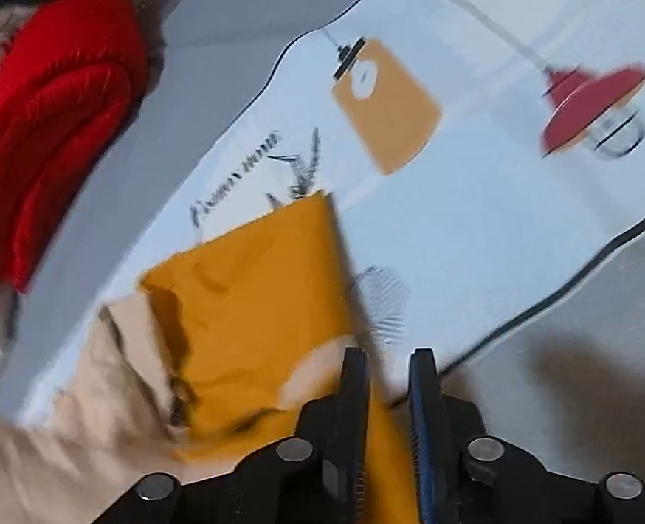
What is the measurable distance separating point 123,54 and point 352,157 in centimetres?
50.4

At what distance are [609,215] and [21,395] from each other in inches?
37.80

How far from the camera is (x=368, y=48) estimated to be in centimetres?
33.8

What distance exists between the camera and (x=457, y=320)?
0.228 metres

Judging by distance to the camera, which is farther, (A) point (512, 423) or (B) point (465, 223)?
(B) point (465, 223)

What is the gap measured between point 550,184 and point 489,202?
1.39 inches

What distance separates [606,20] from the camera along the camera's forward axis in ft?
0.693

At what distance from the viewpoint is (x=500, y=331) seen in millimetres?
212

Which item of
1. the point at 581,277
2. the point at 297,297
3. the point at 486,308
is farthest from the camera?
the point at 297,297

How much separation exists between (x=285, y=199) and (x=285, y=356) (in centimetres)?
12.4

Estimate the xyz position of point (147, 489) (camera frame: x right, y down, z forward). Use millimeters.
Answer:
(-31, 39, 67)

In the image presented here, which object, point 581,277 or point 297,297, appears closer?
point 581,277

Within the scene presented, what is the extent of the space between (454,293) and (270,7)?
16.64 inches

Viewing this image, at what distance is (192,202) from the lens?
1.444 ft

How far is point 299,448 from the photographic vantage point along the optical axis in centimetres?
7.9

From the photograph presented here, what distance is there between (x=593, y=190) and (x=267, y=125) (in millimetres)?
284

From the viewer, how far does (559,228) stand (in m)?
0.206

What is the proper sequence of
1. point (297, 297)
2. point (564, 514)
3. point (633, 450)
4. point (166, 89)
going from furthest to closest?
point (166, 89), point (297, 297), point (633, 450), point (564, 514)

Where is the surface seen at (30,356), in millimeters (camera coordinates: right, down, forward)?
(-559, 180, 725)

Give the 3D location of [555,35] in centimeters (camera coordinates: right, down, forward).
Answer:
(14.2, -14.2, 23.3)

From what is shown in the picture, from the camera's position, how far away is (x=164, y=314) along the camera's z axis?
0.365 metres

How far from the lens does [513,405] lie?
197 mm

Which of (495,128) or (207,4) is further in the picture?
(207,4)
